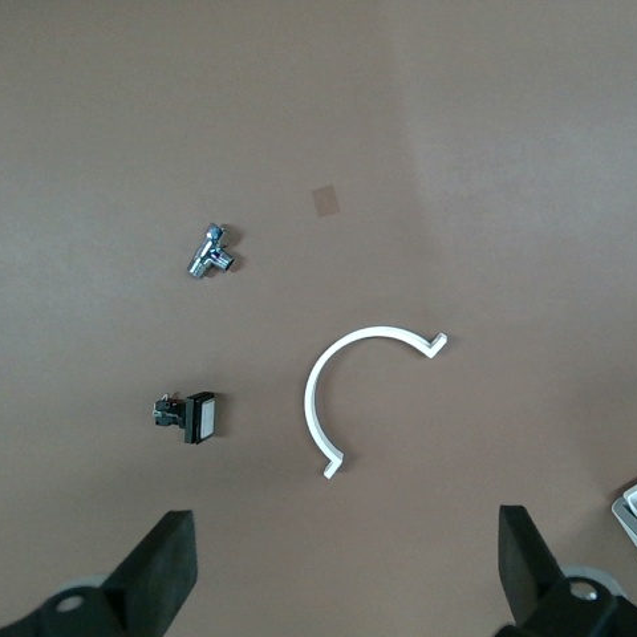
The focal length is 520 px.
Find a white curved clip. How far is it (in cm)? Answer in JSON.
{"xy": [426, 348], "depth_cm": 54.1}
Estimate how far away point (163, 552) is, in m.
0.129
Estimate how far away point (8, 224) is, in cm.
55.3
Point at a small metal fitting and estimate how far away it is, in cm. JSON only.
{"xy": [211, 252], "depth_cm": 54.0}
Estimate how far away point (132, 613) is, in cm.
11.4
